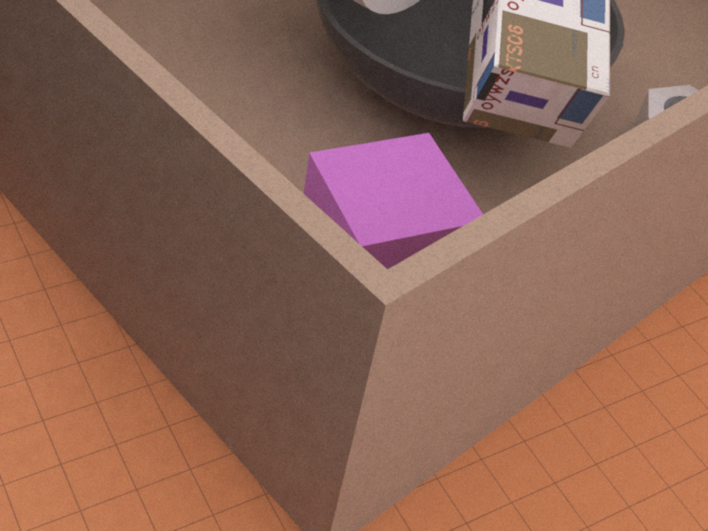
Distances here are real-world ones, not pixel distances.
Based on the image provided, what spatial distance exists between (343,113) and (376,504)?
0.204 m

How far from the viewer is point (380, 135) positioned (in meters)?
0.469

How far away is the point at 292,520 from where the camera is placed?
33.7cm

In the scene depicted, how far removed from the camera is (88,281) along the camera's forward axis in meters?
0.386

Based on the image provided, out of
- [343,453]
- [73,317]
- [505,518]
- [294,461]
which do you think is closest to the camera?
[343,453]

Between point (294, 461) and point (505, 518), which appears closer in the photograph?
point (294, 461)

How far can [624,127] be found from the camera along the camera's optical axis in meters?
0.498

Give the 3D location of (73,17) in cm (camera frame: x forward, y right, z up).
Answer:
(30.2, -8.0, 7.1)

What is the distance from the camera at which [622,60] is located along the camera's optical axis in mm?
537

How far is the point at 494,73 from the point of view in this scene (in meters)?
0.388

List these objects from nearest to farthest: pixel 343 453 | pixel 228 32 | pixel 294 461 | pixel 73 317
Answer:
pixel 343 453 → pixel 294 461 → pixel 73 317 → pixel 228 32

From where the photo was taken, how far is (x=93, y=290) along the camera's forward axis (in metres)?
0.386

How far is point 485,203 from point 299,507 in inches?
6.81

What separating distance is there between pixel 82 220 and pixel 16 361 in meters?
0.054

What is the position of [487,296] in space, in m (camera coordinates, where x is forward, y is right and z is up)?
(0.284, 0.036, -0.008)

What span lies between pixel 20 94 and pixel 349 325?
0.547 feet

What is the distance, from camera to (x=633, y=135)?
0.300 meters

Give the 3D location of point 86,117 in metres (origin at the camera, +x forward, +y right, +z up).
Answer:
(0.325, -0.082, 0.046)

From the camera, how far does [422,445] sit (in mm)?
326

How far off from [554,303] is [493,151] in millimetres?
157

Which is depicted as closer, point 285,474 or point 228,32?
point 285,474

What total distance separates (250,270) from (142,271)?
70 mm

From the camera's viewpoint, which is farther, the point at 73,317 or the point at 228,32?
the point at 228,32
